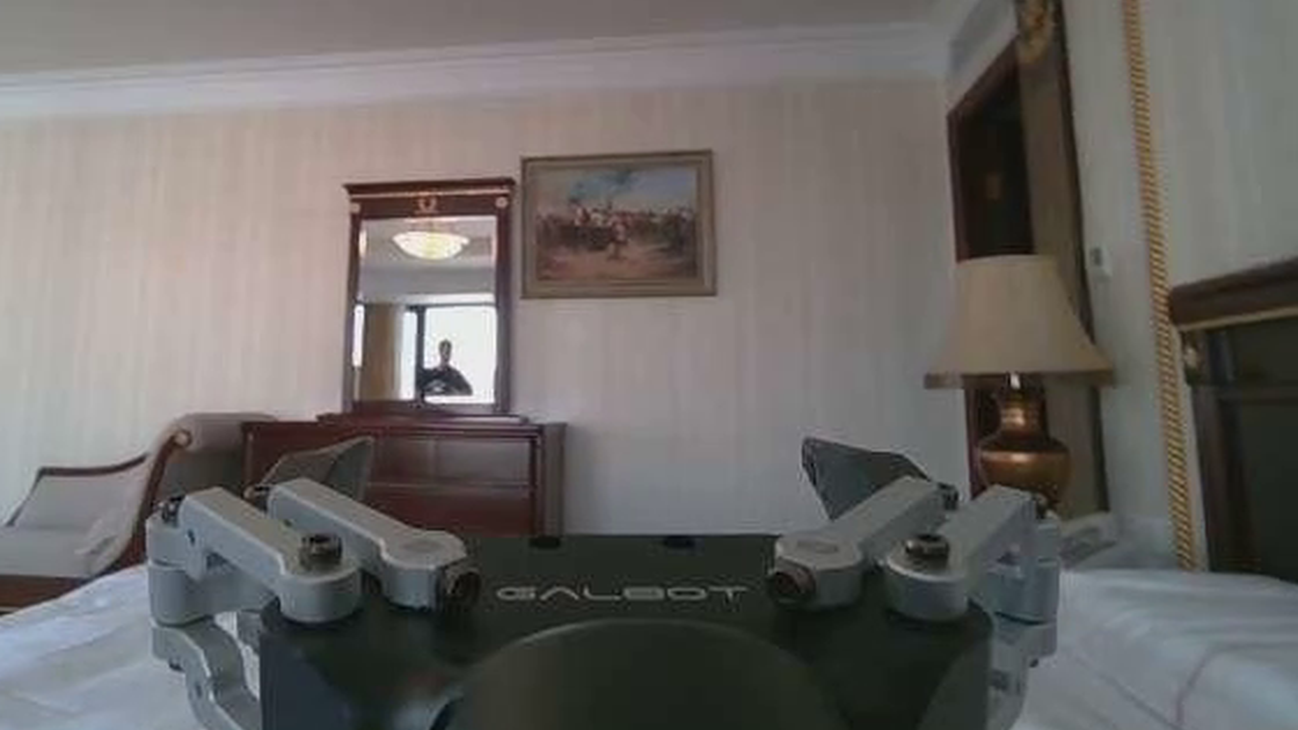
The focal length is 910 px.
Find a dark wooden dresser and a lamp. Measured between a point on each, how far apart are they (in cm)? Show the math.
Dark wooden dresser: pixel (467, 473), depth ≈ 322.1 cm
Lamp: pixel (1011, 332), depth ≈ 214.7 cm
Difference in the image plane ≈ 151.2 cm
Depth difference = 322.1 - 214.7 = 107.4 cm
Straight-line distance = √(difference in the image plane² + depth difference²) = √(151.2² + 107.4²) = 185.5 cm
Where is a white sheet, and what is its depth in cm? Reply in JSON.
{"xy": [49, 698], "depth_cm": 100.9}
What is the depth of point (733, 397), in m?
3.57
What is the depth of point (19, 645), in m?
1.21
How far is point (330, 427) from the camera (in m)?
3.34
